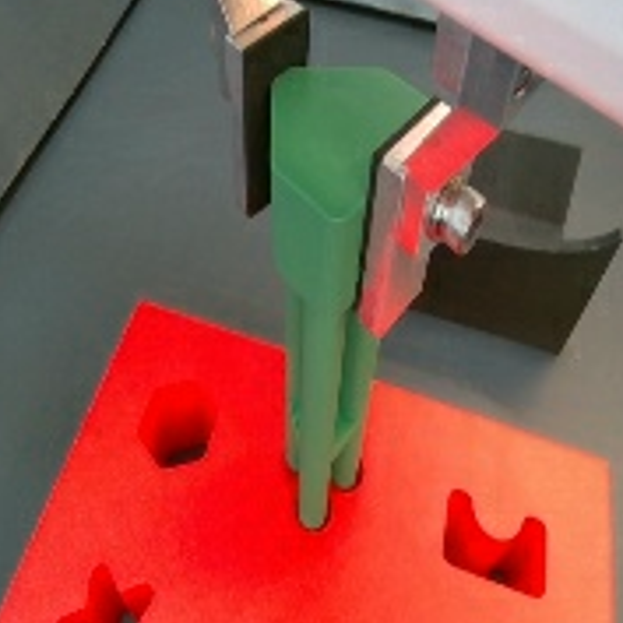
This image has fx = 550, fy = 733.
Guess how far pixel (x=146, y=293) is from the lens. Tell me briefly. 0.338 metres or so.
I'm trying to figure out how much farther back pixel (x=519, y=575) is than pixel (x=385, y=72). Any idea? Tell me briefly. 0.108 metres behind.
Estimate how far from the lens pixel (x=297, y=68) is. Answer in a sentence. The camera is 0.136 metres from pixel (x=297, y=68).
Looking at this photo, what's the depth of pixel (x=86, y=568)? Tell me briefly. Roughly 0.210 metres from the viewpoint.
